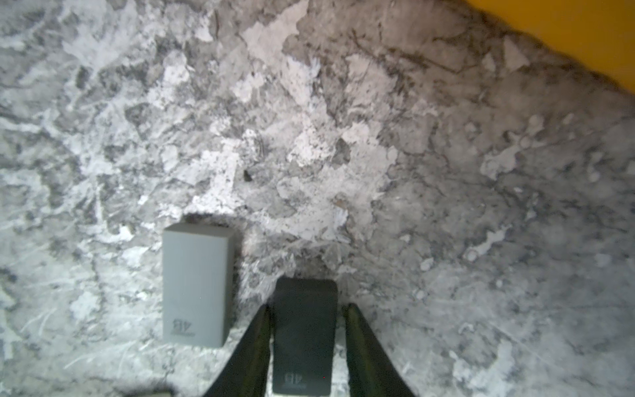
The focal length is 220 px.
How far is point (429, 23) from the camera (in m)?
0.079
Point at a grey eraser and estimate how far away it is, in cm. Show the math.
Pixel: (197, 245)
Edge pixels: (195, 345), (199, 224)
Size in pixels = √((199 - 195)² + (345 - 224)²) = 121 px
True size ≈ 4.5 cm
Distance from the camera = focal length · true size / size in pixels = 220 · 4.5 / 121 = 8.2 cm
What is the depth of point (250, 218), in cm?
9.0
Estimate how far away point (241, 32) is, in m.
0.080
